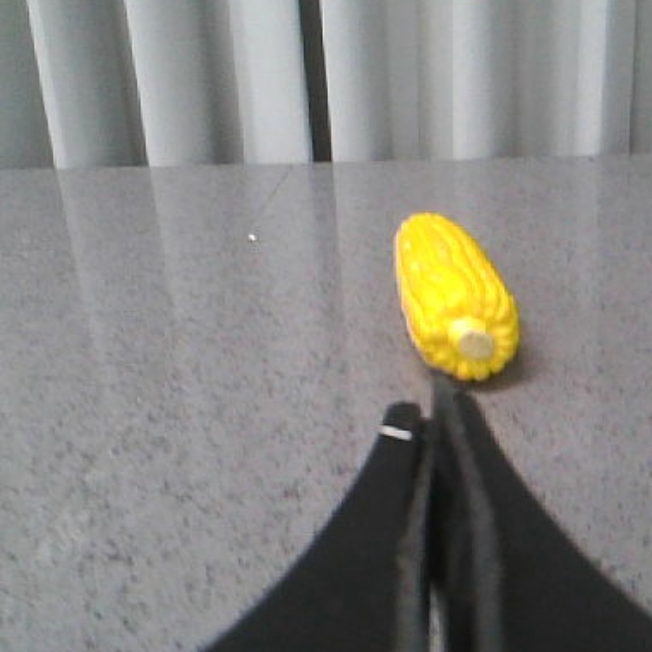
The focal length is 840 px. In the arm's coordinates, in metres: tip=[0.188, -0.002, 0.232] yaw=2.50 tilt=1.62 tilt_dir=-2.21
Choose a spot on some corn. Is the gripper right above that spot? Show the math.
Corn: pixel (457, 304)
Spot straight below the gripper: below the picture
Offset right in the picture ≈ 0.005 m
Offset up in the picture ≈ 0.242 m
Picture right, in the arm's axes = (cos(yaw), sin(yaw)) = (cos(2.50), sin(2.50)) = (-0.801, 0.598)
Picture up, in the arm's axes = (-sin(yaw), cos(yaw)) = (-0.598, -0.801)
Move = offset right × picture right + offset up × picture up = 0.005 × (-0.801, 0.598) + 0.242 × (-0.598, -0.801) = (-0.149, -0.191) m
Target = tip + move = (0.188, -0.002) + (-0.149, -0.191) = (0.039, -0.193) m
Distance to move = √((-0.149)² + (-0.191)²) = 0.242 m
Lined up (within 0.02 m)? 0.242 ≥ 0.02, so no
